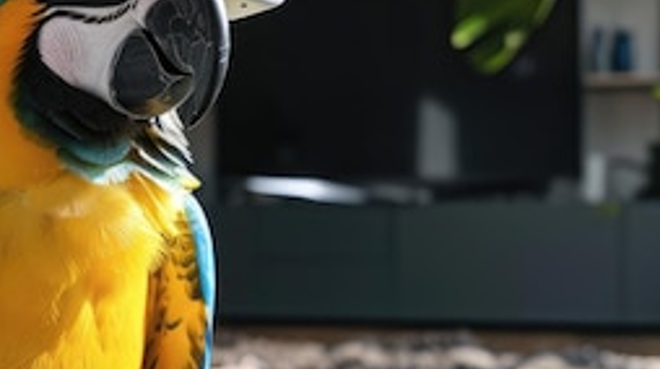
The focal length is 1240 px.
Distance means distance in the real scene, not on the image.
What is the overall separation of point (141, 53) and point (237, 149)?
399cm

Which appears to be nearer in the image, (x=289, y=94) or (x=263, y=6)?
(x=263, y=6)

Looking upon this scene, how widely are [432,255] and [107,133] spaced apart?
359 cm

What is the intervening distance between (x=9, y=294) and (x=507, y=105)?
3852 mm

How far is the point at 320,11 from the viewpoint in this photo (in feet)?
14.9

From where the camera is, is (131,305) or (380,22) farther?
(380,22)

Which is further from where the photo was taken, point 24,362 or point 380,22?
point 380,22

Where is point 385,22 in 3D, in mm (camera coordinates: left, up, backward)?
(-194, 579, -4495)

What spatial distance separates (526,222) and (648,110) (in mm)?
784

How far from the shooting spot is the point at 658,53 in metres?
4.58

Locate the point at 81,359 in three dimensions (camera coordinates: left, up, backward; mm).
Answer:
(135, -95, -660)

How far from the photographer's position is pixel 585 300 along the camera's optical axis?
4.11 meters

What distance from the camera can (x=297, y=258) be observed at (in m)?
4.29

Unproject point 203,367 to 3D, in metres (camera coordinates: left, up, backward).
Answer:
(0.08, -0.11, -0.76)

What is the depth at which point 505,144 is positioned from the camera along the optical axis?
173 inches

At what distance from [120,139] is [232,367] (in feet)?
6.30

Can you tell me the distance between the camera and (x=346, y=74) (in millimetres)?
4527

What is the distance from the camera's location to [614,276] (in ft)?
13.4

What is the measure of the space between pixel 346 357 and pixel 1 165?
2333 mm

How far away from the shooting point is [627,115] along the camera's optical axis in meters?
4.63

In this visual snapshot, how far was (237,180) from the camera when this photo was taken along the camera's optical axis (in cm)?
457
